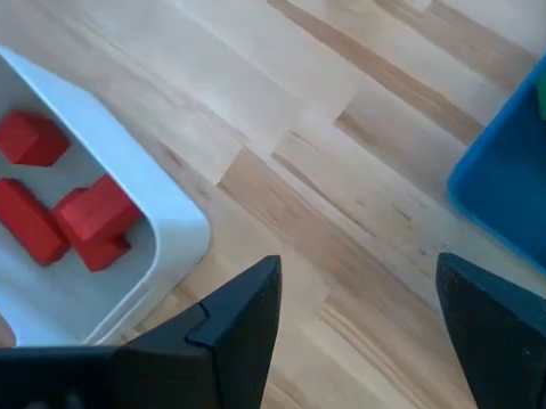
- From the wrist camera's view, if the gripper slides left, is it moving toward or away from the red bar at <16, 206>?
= toward
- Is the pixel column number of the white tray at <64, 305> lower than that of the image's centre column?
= yes
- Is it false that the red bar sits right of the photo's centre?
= yes
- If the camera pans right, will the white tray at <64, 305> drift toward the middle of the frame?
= no
